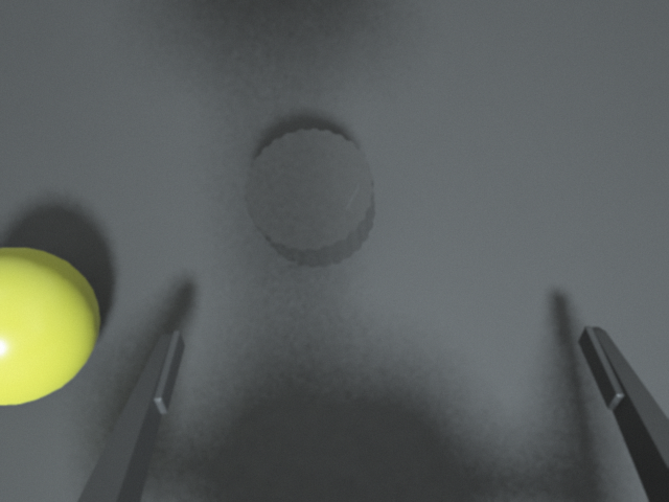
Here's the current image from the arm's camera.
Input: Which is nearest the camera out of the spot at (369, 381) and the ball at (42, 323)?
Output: The ball at (42, 323), it seems.
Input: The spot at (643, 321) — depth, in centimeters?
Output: I'd estimate 13.6 cm.
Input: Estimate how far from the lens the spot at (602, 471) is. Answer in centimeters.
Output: About 12.8 cm.
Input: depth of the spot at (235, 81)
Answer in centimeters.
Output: 16.7 cm.
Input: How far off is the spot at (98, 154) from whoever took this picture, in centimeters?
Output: Depth: 16.5 cm.
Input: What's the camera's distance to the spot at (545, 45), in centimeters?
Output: That's 16.0 cm.
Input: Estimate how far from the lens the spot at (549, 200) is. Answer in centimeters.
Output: 14.7 cm from the camera.
